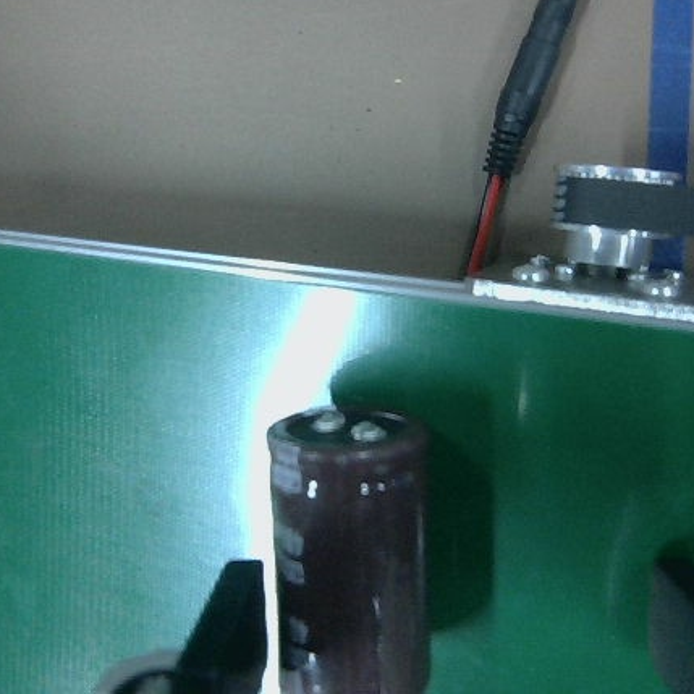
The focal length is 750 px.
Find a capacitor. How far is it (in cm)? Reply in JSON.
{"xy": [348, 550], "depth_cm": 13.2}
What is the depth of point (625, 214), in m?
0.16
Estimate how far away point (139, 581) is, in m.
0.18
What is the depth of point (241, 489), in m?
0.17
